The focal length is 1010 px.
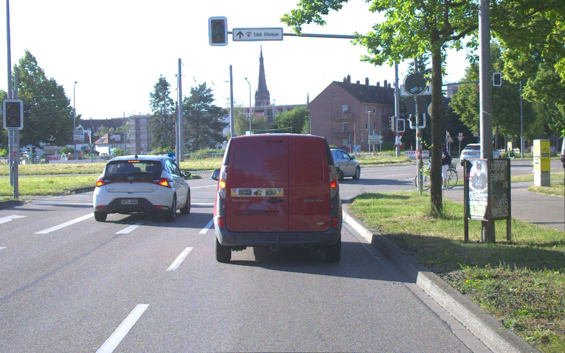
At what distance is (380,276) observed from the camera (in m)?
12.5

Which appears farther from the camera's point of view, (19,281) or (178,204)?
(178,204)

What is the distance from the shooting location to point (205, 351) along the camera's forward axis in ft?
25.7

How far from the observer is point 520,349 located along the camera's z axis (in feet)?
24.3

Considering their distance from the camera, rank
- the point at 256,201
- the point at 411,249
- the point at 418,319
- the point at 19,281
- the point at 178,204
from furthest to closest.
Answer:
the point at 178,204 → the point at 411,249 → the point at 256,201 → the point at 19,281 → the point at 418,319

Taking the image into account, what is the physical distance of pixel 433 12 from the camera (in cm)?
1740

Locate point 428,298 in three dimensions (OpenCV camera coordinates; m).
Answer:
(1.57, 1.32, 10.73)

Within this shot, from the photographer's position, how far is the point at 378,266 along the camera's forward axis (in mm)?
13678

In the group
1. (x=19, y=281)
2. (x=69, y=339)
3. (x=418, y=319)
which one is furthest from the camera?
(x=19, y=281)

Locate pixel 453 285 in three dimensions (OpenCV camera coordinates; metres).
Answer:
(1.84, 1.18, 10.71)

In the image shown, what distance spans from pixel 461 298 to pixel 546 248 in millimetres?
4619

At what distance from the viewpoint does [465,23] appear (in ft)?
61.3

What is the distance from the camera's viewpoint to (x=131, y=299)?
10503mm

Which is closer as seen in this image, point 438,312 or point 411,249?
point 438,312

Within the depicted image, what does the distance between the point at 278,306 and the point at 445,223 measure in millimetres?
8893

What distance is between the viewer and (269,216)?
13.1m

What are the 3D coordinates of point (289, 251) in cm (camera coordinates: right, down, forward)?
(12, 102, 1308)

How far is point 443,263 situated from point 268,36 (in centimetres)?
2344

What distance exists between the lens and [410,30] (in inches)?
730

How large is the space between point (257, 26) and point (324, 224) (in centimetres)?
2260

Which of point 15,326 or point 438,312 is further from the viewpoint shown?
point 438,312

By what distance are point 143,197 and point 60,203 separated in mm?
8760

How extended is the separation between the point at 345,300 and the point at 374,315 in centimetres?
79
